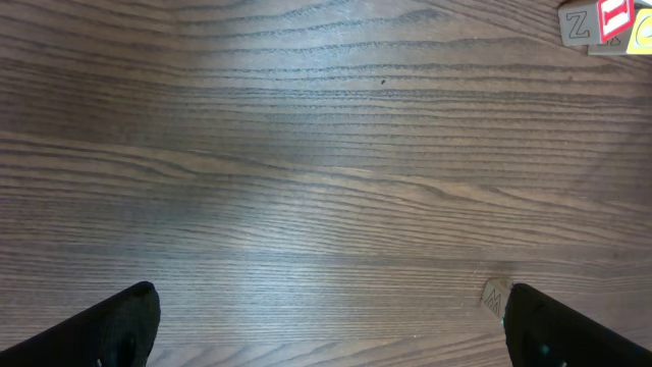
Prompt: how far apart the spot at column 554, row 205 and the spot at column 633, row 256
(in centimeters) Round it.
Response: 16 cm

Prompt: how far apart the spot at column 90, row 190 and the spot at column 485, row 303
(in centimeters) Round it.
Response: 36 cm

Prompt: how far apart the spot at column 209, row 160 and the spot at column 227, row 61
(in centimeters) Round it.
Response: 6 cm

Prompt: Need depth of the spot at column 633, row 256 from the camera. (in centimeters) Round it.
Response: Estimated at 38 cm.

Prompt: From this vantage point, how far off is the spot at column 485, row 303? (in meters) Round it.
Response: Looks like 0.34 m.

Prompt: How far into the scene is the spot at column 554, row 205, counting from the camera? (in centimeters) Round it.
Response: That's 32 cm.

